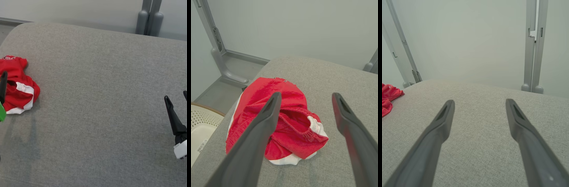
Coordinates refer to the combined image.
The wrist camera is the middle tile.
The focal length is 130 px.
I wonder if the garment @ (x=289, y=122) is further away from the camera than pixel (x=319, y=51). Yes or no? no
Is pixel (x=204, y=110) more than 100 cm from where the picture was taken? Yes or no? no
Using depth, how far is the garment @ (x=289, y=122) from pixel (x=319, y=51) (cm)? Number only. 63.0
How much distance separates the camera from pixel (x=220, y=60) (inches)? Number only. 28.8
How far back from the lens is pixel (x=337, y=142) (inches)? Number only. 9.9
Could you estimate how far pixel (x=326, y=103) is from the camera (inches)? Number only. 12.3
